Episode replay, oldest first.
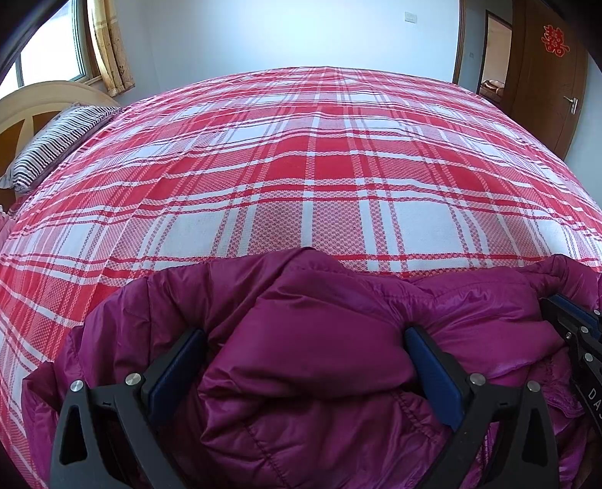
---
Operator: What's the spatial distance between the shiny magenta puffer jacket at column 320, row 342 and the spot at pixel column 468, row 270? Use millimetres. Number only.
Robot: 97
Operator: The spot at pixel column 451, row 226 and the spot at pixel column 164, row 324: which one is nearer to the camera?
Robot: spot at pixel column 164, row 324
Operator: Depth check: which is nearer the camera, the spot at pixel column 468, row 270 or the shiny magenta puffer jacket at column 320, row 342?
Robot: shiny magenta puffer jacket at column 320, row 342
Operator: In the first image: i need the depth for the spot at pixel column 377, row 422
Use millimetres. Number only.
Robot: 68
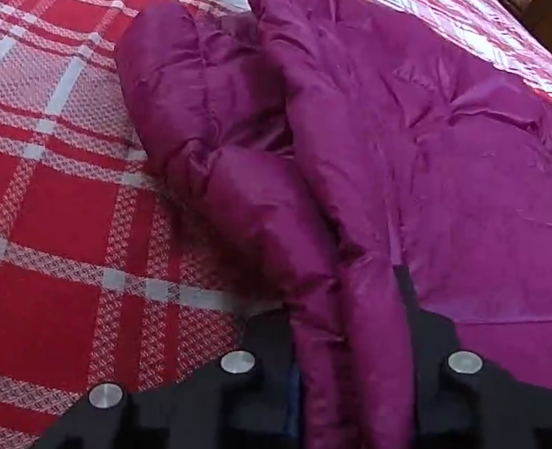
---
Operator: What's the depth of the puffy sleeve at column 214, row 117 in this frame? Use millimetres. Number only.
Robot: 142
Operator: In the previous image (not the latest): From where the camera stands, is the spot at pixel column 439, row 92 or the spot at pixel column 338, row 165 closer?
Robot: spot at pixel column 338, row 165
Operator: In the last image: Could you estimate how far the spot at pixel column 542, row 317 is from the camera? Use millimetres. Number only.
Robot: 140
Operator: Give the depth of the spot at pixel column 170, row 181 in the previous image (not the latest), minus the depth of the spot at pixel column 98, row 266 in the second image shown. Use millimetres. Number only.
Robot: 70
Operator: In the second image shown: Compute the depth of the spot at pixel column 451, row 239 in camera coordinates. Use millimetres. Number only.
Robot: 154
